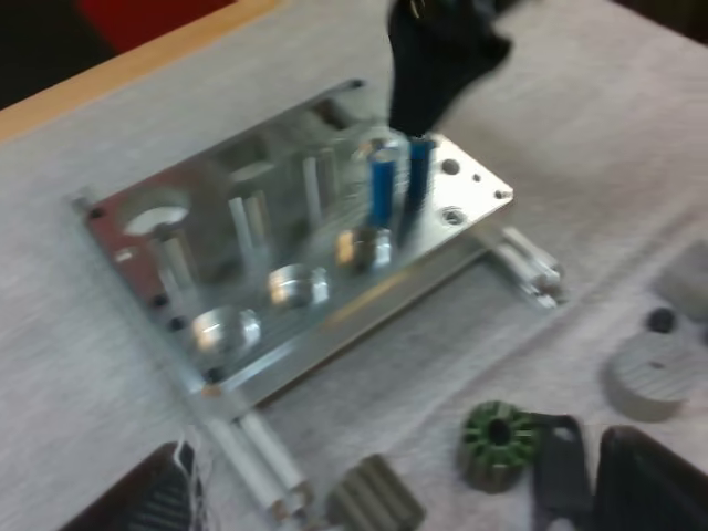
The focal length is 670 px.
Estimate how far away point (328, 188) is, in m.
0.439
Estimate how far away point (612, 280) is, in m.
0.470
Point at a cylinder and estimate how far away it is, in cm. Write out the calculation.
Location: (382, 160)
Edge pixels: (383, 148), (383, 226)
Size in the image = 226 - 148 = 78 px
Real size ≈ 5.1 cm
Distance from the camera = focal length · real size / size in the image = 670 · 5.1 / 78 = 43.8 cm
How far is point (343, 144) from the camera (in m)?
0.484
